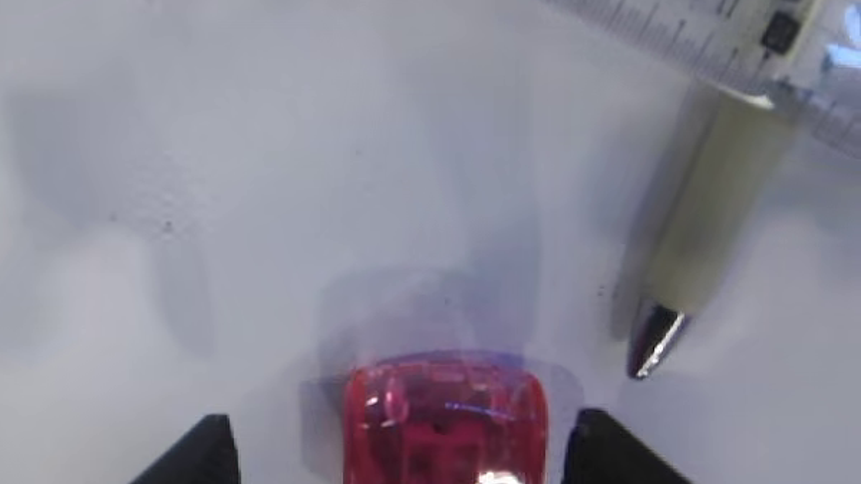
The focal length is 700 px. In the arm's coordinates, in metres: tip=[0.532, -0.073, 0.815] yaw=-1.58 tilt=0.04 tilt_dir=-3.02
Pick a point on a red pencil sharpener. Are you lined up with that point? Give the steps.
Red pencil sharpener: at (447, 463)
Where the gripper would land: (397, 416)
Error right in the picture ≈ 0.009 m
Error up in the picture ≈ -0.009 m
Picture right, in the arm's axes = (cos(yaw), sin(yaw)) = (cos(-1.58), sin(-1.58)) = (-0.009, -1.000)
Picture up, in the arm's axes = (-sin(yaw), cos(yaw)) = (1.000, -0.009)
Move = error right × picture right + error up × picture up = 0.009 × (-0.009, -1.000) + (-0.009) × (1.000, -0.009) = (-0.009, -0.009) m
Goal = tip + move = (0.532, -0.073) + (-0.009, -0.009) = (0.523, -0.082) m
Length of the move = √((-0.009)² + (-0.009)²) = 0.013 m
Lined up (within 0.02 m)? 0.013 < 0.02, so yes
